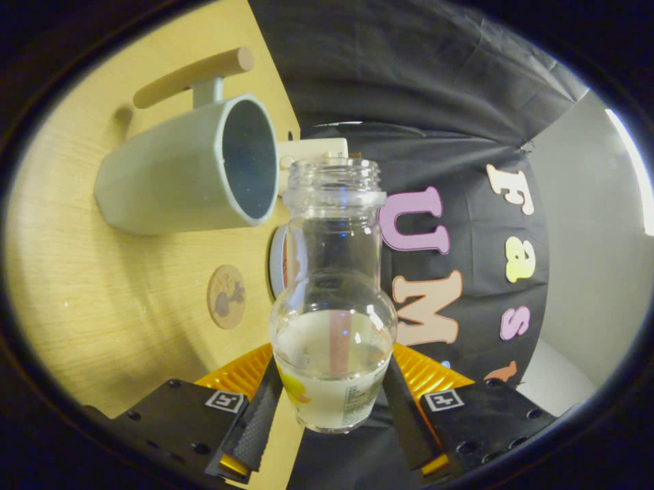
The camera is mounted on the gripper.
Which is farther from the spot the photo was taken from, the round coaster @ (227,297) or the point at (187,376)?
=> The round coaster @ (227,297) lies farther out.
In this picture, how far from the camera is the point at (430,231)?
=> 34.1 inches, roughly.
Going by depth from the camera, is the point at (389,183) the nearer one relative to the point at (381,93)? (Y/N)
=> N.
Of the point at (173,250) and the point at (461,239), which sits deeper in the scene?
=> It would be the point at (461,239).
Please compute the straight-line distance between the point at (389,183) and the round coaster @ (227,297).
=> I get 33.0 inches.
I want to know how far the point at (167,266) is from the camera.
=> 7.6 inches or so.
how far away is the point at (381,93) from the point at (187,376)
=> About 42.0 inches apart.
